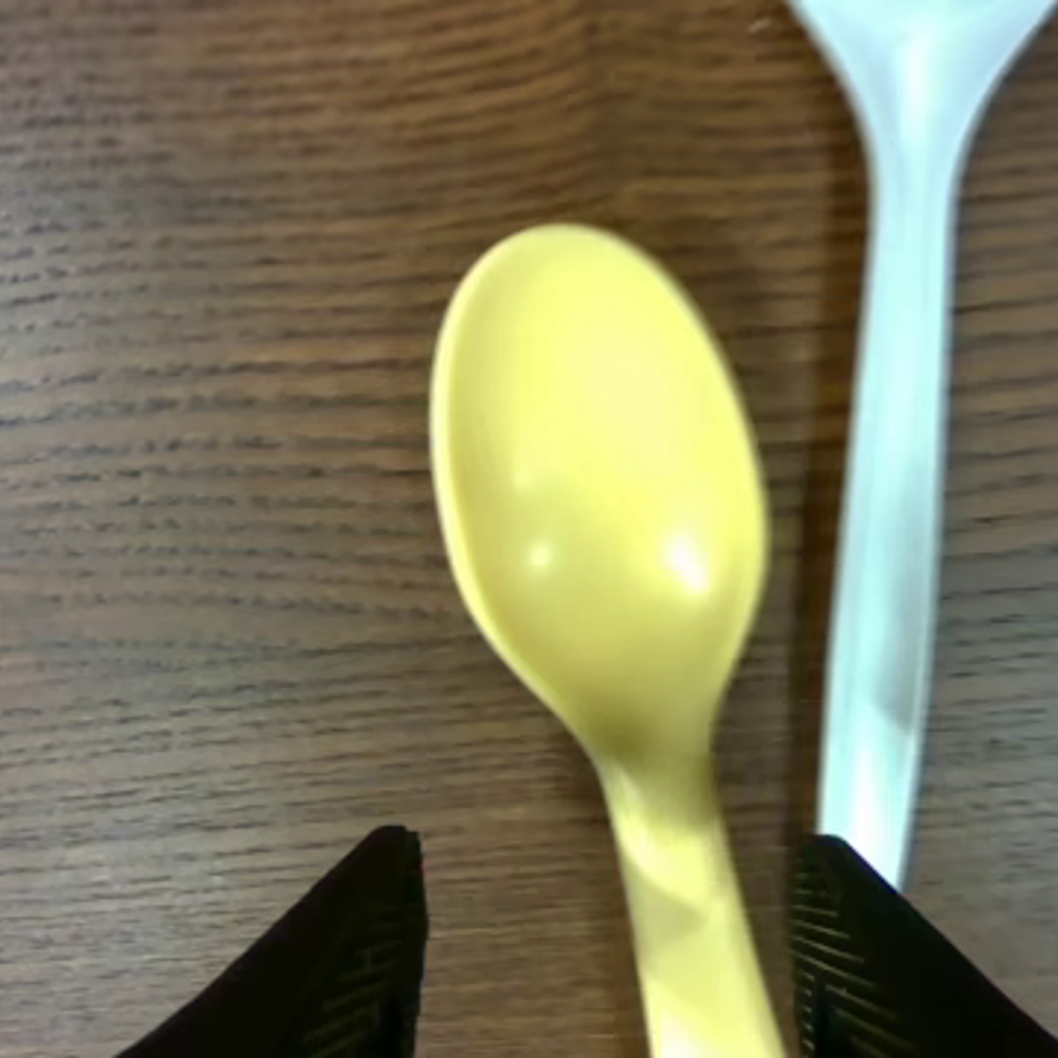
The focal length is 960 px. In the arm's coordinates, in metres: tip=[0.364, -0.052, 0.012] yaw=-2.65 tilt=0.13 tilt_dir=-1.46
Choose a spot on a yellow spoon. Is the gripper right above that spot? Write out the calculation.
Yellow spoon: pixel (592, 436)
Spot straight below the gripper: (598, 780)
Gap right in the picture ≈ -0.001 m
Gap up in the picture ≈ 0.041 m
Picture right, in the arm's axes = (cos(yaw), sin(yaw)) = (cos(-2.65), sin(-2.65)) = (-0.882, -0.472)
Picture up, in the arm's axes = (-sin(yaw), cos(yaw)) = (0.472, -0.882)
Move = gap right · picture right + gap up · picture up = -0.001 · (-0.882, -0.472) + 0.041 · (0.472, -0.882) = (0.020, -0.036) m
New position = tip + move = (0.364, -0.052) + (0.020, -0.036) = (0.384, -0.088) m
Distance to move = √(0.020² + (-0.036)²) = 0.041 m
Lined up (within 0.02 m)? 0.041 ≥ 0.02, so no
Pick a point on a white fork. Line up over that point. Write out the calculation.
White fork: pixel (918, 54)
Spot straight below the gripper: (598, 780)
Gap right in the picture ≈ 0.031 m
Gap up in the picture ≈ 0.077 m
Picture right, in the arm's axes = (cos(yaw), sin(yaw)) = (cos(-2.65), sin(-2.65)) = (-0.882, -0.472)
Picture up, in the arm's axes = (-sin(yaw), cos(yaw)) = (0.472, -0.882)
Move = gap right · picture right + gap up · picture up = 0.031 · (-0.882, -0.472) + 0.077 · (0.472, -0.882) = (0.009, -0.083) m
New position = tip + move = (0.364, -0.052) + (0.009, -0.083) = (0.373, -0.135) m
Distance to move = √(0.009² + (-0.083)²) = 0.083 m
Lined up already (within 0.02 m)? 0.083 ≥ 0.02, so no
